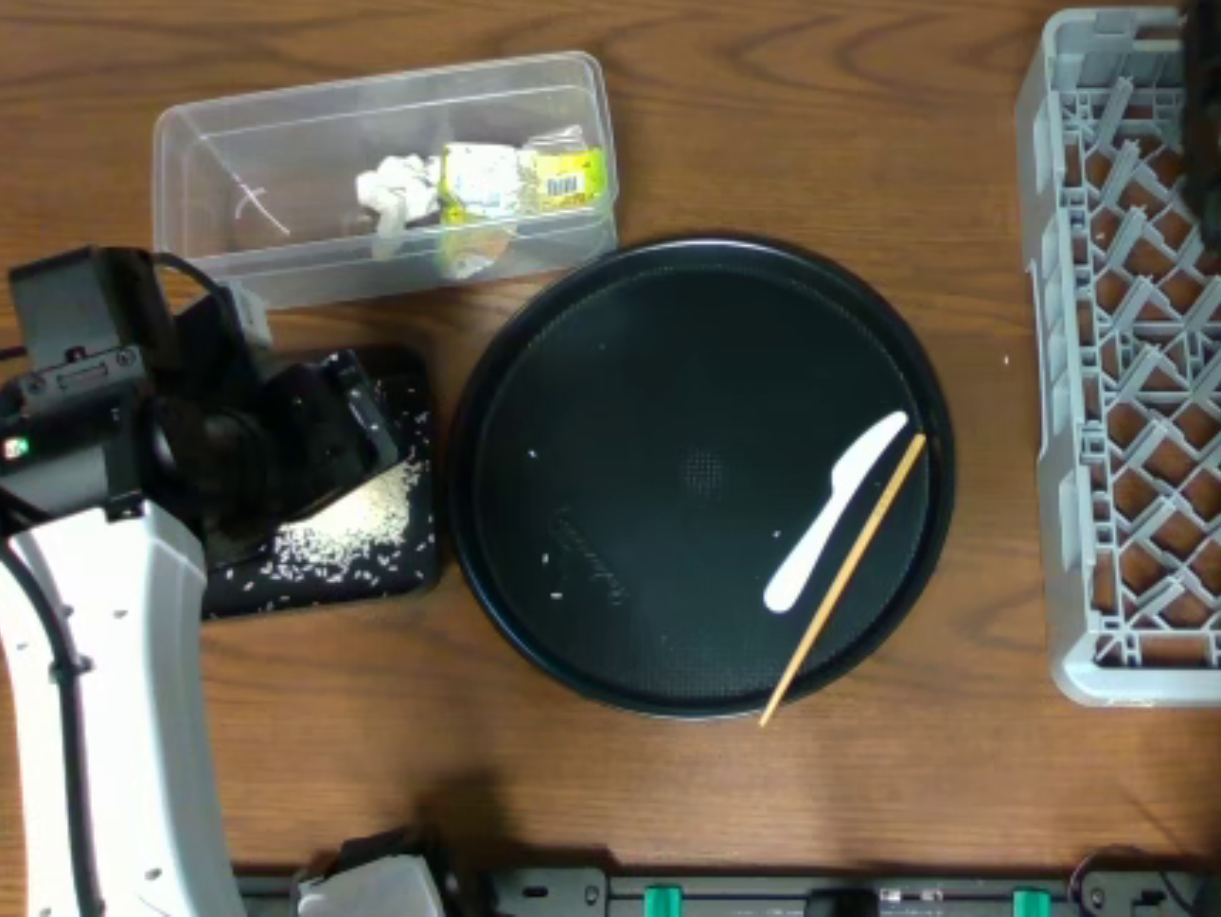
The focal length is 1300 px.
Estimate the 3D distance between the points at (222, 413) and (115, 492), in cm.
14.3
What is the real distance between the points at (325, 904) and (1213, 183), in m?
0.578
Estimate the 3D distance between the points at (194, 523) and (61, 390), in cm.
9.1
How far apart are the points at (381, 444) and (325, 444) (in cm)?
2.9
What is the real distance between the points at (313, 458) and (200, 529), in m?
0.142
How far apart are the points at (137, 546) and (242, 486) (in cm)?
14.4
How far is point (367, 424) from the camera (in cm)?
67.1
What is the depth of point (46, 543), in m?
0.462
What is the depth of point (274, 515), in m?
0.661
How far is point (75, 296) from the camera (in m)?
0.542
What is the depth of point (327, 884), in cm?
68.0
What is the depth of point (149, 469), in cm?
48.1
